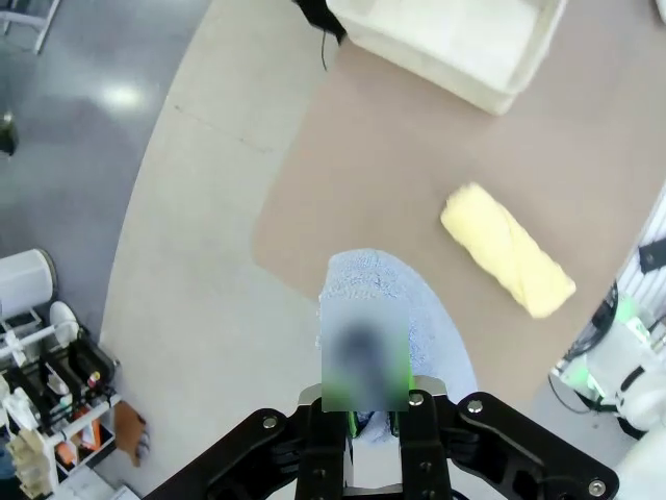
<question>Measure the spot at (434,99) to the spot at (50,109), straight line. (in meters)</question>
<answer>2.194 m</answer>
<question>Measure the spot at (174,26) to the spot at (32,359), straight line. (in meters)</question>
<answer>2.207 m</answer>
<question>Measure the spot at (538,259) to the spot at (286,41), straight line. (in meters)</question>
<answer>1.403 m</answer>
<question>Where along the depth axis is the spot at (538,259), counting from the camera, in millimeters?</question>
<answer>482 mm</answer>
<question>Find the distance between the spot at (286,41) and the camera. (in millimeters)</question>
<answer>1425 mm</answer>
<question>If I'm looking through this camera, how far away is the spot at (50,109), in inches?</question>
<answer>65.8 in</answer>
